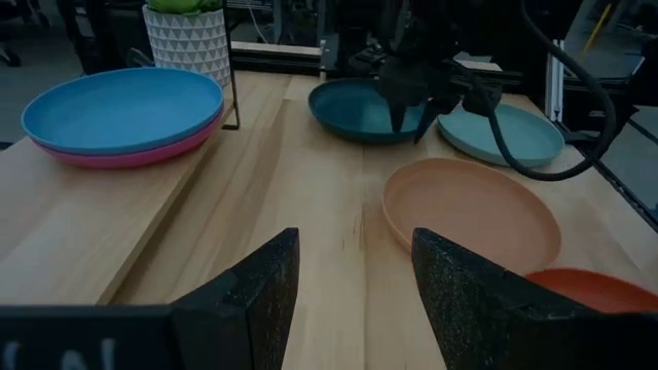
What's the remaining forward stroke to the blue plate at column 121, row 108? 31.3 centimeters
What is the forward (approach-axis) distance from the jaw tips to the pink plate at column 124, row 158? 20.2 centimeters
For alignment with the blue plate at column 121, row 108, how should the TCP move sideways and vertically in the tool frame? left: 26.6 centimeters, then up: 1.0 centimeters
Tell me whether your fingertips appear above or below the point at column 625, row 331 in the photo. above
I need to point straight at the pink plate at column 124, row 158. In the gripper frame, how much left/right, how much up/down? left: 20.3 centimeters, then down: 2.4 centimeters
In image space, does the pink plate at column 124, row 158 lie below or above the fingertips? above
